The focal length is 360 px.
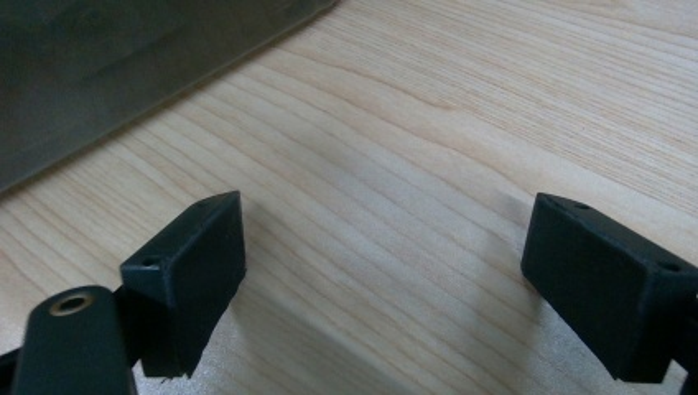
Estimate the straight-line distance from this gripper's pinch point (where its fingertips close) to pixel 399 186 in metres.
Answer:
0.012

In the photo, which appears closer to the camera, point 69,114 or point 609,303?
point 609,303

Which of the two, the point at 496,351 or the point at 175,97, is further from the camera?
the point at 175,97

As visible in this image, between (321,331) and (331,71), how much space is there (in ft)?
0.310

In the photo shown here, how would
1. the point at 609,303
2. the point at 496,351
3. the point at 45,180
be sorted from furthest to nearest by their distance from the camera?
the point at 45,180
the point at 496,351
the point at 609,303

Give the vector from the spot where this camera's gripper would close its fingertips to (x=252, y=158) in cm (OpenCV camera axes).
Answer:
(-4.1, -1.9, 0.7)

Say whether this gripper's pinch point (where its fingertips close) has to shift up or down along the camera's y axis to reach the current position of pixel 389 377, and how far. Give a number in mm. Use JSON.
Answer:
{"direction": "down", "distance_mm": 38}

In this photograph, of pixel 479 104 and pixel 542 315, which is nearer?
pixel 542 315

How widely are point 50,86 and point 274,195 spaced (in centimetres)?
8.3

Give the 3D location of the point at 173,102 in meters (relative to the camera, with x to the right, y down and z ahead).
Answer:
(-0.064, -0.035, 0.131)

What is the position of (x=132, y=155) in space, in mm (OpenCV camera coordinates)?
(-73, -14, 120)

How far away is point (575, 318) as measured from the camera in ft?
0.239

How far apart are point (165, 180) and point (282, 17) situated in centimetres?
8.5

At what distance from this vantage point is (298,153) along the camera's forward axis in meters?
0.120

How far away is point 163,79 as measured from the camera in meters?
0.133

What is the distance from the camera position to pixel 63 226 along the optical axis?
108 millimetres

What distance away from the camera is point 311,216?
0.358 feet

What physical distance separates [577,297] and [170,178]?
0.116 metres

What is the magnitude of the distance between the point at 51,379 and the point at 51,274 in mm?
73

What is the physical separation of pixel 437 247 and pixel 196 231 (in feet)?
0.215

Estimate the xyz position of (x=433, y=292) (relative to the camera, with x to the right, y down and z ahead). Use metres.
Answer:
(0.023, 0.026, 0.098)

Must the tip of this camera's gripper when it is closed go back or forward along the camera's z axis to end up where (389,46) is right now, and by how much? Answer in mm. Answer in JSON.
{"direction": "forward", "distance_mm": 32}

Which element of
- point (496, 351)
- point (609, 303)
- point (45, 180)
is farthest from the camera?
point (45, 180)

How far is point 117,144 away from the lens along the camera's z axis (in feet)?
0.402

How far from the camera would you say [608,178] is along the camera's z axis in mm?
114

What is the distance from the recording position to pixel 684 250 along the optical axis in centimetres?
10.3

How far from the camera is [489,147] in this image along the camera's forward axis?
0.120 metres
